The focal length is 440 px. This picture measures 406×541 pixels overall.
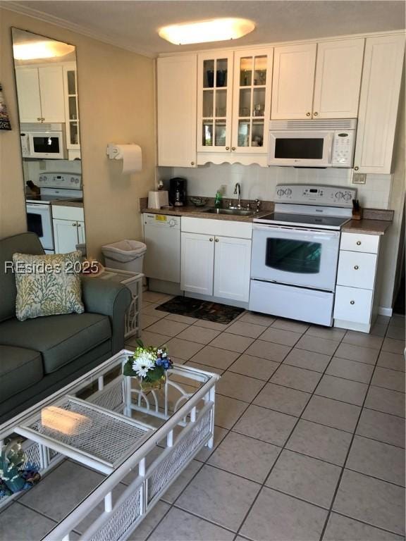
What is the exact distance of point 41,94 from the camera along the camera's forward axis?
313cm

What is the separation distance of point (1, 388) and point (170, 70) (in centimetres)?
336

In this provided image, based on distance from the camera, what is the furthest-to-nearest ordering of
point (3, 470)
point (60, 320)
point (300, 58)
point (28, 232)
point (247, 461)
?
point (300, 58) → point (28, 232) → point (60, 320) → point (247, 461) → point (3, 470)

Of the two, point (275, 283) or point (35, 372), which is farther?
point (275, 283)

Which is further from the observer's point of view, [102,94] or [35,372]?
[102,94]

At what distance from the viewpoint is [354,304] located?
3.63 meters

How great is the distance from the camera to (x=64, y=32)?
3275 mm

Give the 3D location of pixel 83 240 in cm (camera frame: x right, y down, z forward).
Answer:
(-101, -25, 371)

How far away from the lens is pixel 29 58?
300cm

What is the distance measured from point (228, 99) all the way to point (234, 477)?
10.6ft

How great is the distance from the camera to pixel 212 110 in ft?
13.7

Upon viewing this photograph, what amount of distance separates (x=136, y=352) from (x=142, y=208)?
2.65 m

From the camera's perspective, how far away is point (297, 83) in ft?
12.2

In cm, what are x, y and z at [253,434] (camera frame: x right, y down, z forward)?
(27, 89, 240)

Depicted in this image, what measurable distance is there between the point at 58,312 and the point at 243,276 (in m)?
1.87

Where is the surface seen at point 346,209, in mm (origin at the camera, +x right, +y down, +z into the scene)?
(1293, -550, 3967)

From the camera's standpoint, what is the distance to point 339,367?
3146 millimetres

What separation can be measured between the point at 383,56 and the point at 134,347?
296 cm

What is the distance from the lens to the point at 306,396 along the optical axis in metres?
2.77

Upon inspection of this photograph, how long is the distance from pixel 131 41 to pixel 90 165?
1.13m

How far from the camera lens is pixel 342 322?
377 cm

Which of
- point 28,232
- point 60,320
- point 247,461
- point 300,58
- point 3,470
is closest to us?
point 3,470

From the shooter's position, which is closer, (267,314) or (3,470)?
(3,470)
